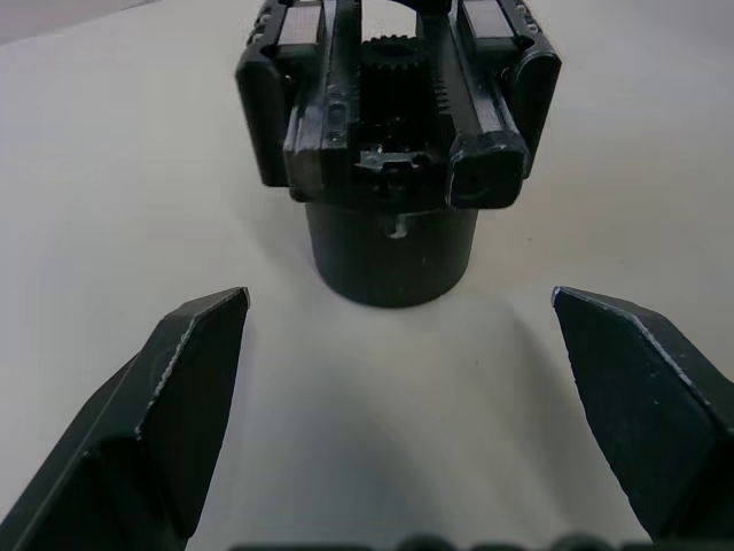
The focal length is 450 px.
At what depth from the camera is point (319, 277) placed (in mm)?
132

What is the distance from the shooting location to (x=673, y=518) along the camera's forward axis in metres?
0.063

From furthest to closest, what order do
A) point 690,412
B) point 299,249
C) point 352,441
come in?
point 299,249 → point 352,441 → point 690,412

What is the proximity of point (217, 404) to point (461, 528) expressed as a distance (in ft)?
0.175

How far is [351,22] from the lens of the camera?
0.276ft

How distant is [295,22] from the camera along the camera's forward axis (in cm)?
7.8

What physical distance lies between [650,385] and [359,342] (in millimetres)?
66

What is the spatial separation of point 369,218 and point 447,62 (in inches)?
1.35

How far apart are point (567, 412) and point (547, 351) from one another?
16 millimetres

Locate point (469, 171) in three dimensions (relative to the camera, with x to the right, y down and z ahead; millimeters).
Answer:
(16, -14, 67)

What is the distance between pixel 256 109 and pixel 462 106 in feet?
0.113

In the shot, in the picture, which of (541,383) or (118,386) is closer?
(118,386)

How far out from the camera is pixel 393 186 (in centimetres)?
7.7

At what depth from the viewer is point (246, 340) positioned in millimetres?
119

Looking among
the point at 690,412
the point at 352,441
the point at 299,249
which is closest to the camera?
the point at 690,412

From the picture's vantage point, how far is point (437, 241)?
10.9 cm

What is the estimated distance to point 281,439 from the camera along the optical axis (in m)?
0.100

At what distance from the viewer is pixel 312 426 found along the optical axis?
103 mm

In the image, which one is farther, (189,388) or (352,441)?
(352,441)

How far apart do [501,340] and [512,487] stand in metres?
0.036

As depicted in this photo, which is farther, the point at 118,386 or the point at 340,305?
the point at 340,305

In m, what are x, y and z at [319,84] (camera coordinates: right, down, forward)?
(-0.007, -0.030, 0.075)

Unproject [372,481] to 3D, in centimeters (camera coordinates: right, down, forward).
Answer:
(0.2, 4.5, 9.5)
